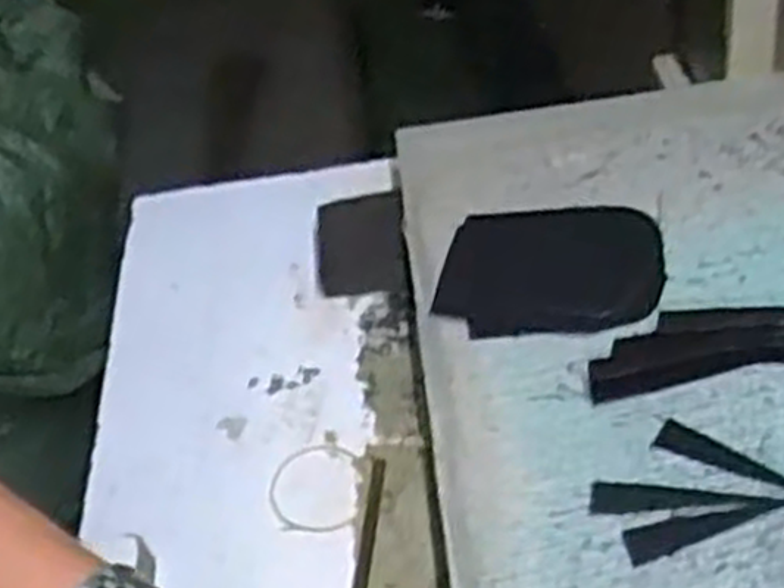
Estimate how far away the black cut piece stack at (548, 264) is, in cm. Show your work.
Edges: (438, 278), (665, 265)
Real size: about 11.4 cm
Apparent size = sqrt((665 - 438)^2 + (278 - 265)^2) = 227 px
Focal length: about 1110 px
Distance from the camera = focal length * real size / apparent size = 1110 * 11.4 / 227 = 55.7 cm
